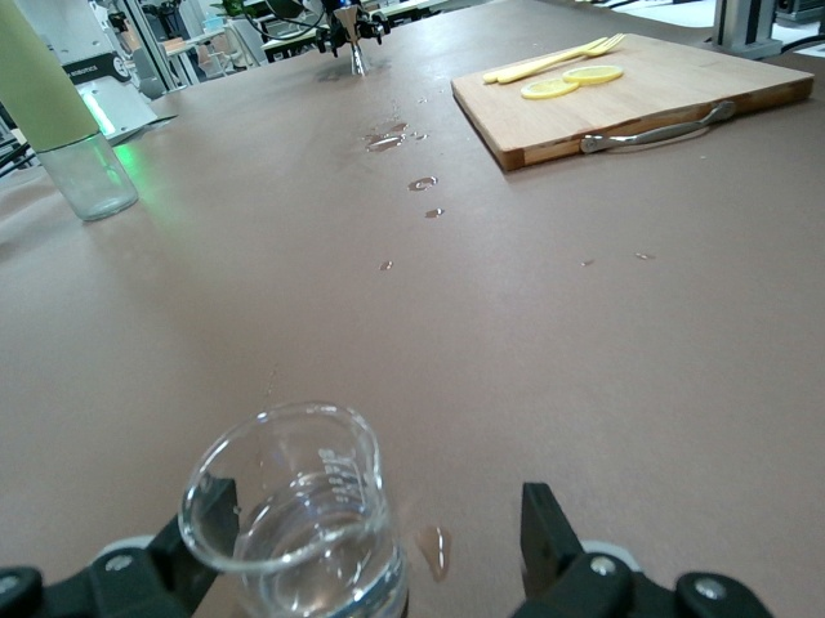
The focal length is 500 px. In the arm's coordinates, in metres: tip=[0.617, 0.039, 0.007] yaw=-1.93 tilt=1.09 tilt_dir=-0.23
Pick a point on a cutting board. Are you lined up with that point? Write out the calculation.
Cutting board: pixel (672, 83)
Where the gripper would land if lowered vertically: (389, 506)
Error right in the image ≈ 0.249 m
Error up in the image ≈ 0.366 m
Image right, in the arm's axes = (cos(yaw), sin(yaw)) = (cos(-1.93), sin(-1.93)) = (-0.352, -0.936)
Image up, in the arm's axes = (-sin(yaw), cos(yaw)) = (0.936, -0.352)
Move = error right · image right + error up · image up = 0.249 · (-0.352, -0.936) + 0.366 · (0.936, -0.352) = (0.255, -0.362) m
New position = tip + move = (0.617, 0.039) + (0.255, -0.362) = (0.872, -0.323) m
Distance to move = √(0.255² + (-0.362)²) = 0.443 m
Lined up (within 0.02 m)? 0.443 ≥ 0.02, so no
